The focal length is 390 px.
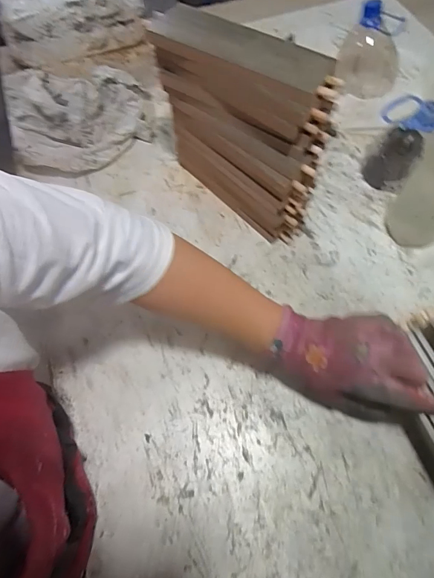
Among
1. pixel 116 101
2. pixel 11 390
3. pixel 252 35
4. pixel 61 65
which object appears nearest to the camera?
pixel 11 390

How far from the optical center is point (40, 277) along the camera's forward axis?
10.84 inches

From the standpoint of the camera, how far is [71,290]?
12.11 inches

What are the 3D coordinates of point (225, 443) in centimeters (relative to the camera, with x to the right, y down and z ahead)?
(0.9, 16.8, 43.3)

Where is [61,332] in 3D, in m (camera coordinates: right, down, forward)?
(-0.191, 0.053, 0.489)

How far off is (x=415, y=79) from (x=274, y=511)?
28.54 inches

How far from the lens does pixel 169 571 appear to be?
386 mm

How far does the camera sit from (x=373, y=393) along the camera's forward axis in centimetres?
36.7

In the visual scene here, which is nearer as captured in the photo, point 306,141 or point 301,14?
point 306,141

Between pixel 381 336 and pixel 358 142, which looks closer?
pixel 381 336

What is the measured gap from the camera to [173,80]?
46.5cm

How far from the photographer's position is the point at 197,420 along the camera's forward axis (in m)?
0.45

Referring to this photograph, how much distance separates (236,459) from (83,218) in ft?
0.97

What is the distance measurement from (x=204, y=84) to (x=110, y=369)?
0.35 meters

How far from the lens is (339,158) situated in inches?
24.55

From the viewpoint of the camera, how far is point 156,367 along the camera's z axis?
0.47 meters

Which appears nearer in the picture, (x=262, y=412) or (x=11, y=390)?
(x=11, y=390)

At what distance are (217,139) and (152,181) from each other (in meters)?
0.16

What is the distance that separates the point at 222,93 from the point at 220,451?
0.40 meters

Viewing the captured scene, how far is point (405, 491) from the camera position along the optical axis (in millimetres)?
410

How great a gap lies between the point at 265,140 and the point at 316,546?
1.418ft

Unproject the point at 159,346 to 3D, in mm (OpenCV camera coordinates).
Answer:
(-70, 70, 482)

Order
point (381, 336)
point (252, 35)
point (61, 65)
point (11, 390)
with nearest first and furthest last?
point (11, 390), point (381, 336), point (252, 35), point (61, 65)
